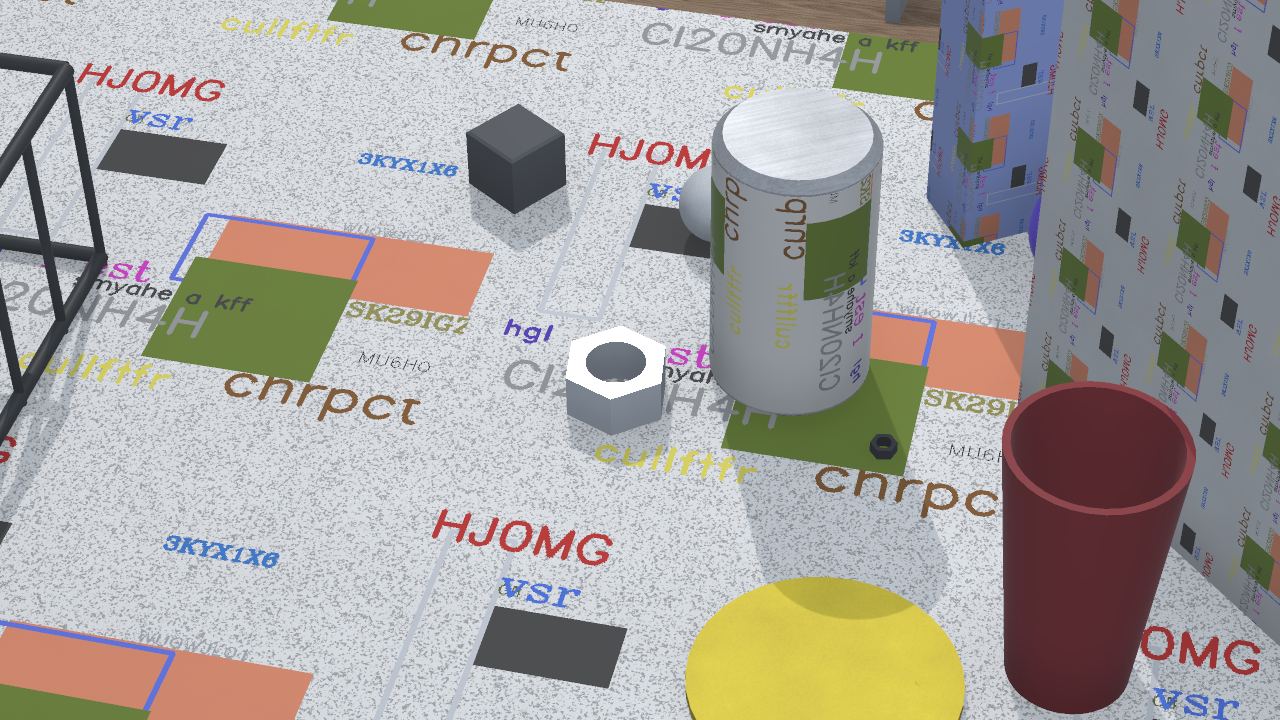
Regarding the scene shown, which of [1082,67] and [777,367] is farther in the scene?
[777,367]

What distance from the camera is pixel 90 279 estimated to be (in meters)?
1.168

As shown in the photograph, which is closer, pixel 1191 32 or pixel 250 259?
pixel 1191 32

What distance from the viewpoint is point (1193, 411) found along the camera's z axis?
1006mm

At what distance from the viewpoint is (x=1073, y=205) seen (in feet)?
3.357

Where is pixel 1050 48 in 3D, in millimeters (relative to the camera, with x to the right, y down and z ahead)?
(170, -129, 1130)

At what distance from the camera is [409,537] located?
106.2 centimetres

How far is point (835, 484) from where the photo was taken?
108.1 cm

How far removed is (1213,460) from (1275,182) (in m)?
0.134

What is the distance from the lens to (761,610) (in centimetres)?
102.6

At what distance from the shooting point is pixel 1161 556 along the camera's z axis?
0.943 metres

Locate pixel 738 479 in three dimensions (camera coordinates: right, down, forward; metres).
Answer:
(0.039, 0.047, 1.084)

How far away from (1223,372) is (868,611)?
0.523ft

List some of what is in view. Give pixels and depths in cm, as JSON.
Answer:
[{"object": "block", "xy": [516, 158], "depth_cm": 118.8}]

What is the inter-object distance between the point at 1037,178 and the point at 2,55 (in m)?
0.438

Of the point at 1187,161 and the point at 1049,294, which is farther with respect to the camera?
the point at 1049,294

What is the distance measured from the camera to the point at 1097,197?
3.306 feet

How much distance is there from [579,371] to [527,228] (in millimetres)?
120
